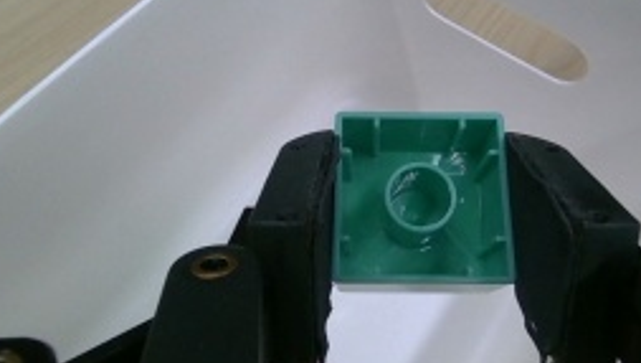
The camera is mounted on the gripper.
Which one's nearer, point [8, 194] or point [312, 333]?
[A] point [312, 333]
[B] point [8, 194]
A

Estimate the camera's range to point [604, 349].
[A] 7 centimeters
[B] 17 centimeters
[C] 11 centimeters
A

If I'm looking through this camera, how far away is point [171, 100]?
[A] 22 centimeters
[B] 46 centimeters
A

How much further from the camera does point [416, 95] appear to be than point [54, 338]?
[A] 41 centimeters
[B] 19 centimeters
[C] 89 centimeters
[D] 9 centimeters
D

How far away does point [239, 74] sit from the point where this was shot?
[A] 25 centimeters
[B] 55 centimeters
A

